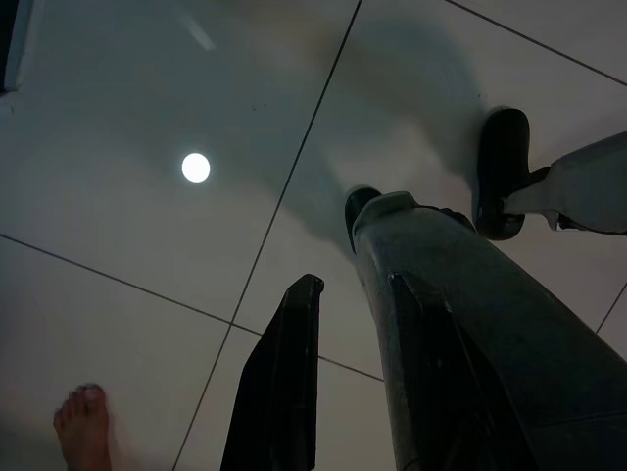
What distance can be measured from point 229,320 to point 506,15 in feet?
1.97

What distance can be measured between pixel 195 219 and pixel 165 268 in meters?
0.10

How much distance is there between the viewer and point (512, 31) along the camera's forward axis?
0.54 meters

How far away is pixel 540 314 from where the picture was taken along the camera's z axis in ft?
0.37

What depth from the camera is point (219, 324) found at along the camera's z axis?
64.3cm

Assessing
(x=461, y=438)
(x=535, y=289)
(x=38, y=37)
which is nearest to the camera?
(x=461, y=438)

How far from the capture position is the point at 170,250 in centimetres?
61.3

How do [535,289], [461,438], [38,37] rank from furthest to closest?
[38,37]
[535,289]
[461,438]

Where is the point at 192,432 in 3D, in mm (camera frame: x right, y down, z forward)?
(-224, 349, 694)

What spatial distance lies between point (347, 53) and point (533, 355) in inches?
20.35

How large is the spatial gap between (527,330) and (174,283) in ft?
1.95

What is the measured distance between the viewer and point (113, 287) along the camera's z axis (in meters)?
0.63

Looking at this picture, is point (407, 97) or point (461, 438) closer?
point (461, 438)

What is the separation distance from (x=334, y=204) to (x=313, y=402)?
0.52 meters

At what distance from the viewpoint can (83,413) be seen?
0.67m

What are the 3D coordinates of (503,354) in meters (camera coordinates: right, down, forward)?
(0.048, 0.032, 0.104)

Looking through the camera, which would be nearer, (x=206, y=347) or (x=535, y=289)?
(x=535, y=289)

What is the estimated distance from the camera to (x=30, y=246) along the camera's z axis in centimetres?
61.0

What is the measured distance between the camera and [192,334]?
2.124 feet

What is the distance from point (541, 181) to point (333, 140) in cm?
27.4

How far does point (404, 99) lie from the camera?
556mm

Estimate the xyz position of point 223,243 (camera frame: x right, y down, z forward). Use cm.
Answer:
(-14.7, 1.4, 60.9)

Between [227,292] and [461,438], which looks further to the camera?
[227,292]
